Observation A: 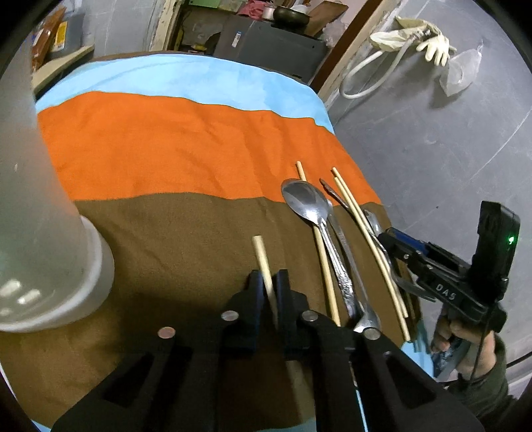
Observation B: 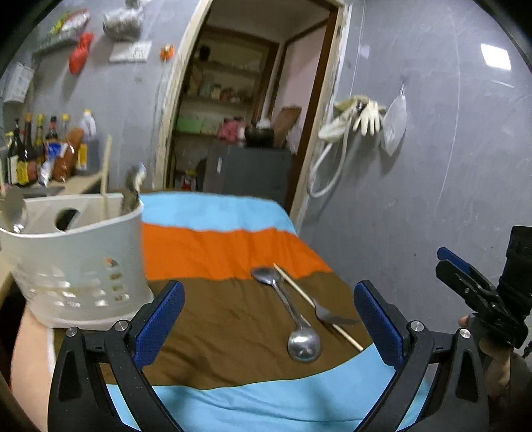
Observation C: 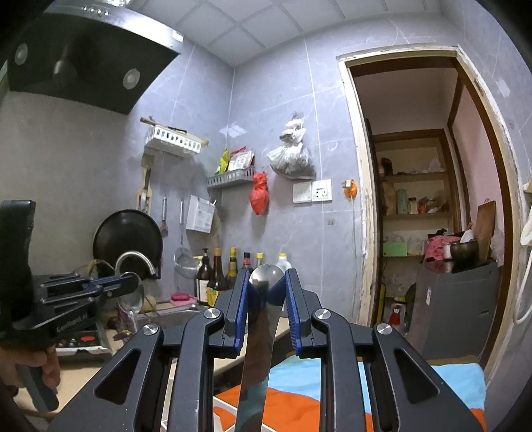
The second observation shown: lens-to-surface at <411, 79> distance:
20.6 inches
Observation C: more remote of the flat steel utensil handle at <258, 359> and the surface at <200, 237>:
The surface at <200, 237>
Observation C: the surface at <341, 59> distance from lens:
29.9 inches
